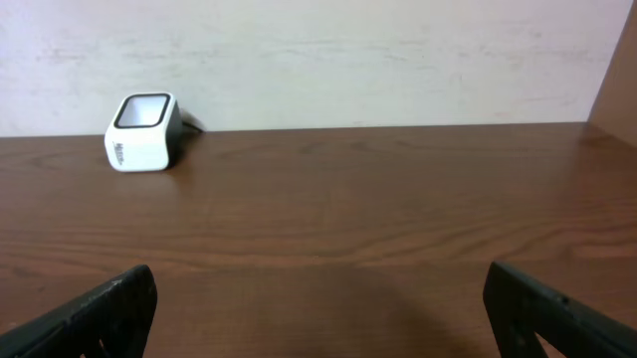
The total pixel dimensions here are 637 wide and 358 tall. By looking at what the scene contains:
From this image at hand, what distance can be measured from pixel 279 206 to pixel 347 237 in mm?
100

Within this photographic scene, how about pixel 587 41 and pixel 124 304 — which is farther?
pixel 587 41

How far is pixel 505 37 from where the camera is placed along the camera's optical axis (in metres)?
0.535

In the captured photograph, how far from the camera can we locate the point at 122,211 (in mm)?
401

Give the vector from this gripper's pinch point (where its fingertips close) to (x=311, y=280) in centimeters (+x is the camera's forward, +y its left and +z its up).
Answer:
(20.8, 0.4, -6.2)

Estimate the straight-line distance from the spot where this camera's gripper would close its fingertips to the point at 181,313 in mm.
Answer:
230

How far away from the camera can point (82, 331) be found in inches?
2.56

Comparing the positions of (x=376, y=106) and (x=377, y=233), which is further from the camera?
(x=376, y=106)

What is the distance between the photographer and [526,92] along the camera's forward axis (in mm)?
583

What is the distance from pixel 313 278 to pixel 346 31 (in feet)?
1.325

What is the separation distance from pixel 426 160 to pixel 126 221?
0.418 m

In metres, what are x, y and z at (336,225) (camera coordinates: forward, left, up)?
(0.370, -0.024, -0.055)

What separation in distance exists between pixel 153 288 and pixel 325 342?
7.60 inches

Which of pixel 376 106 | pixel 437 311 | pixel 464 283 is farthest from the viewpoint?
pixel 376 106

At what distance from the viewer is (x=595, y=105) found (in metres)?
0.596

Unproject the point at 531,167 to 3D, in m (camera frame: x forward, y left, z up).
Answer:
(0.472, -0.319, 0.015)

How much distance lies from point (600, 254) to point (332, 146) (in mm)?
363

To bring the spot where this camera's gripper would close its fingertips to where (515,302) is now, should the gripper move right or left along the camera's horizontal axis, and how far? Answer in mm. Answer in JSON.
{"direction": "right", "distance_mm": 51}

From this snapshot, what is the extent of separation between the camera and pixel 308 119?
600 millimetres

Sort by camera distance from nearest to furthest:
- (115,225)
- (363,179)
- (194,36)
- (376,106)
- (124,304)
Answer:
(124,304) → (115,225) → (363,179) → (194,36) → (376,106)

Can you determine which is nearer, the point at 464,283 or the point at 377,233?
the point at 464,283

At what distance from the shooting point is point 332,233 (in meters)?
0.358

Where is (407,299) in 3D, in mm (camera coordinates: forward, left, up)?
(282, -81, -107)

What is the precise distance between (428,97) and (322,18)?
0.232 m

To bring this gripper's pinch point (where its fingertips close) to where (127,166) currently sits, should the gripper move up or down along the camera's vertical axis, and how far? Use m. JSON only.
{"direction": "up", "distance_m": 0.051}

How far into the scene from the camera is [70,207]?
40.9 centimetres

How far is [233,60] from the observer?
0.543 meters
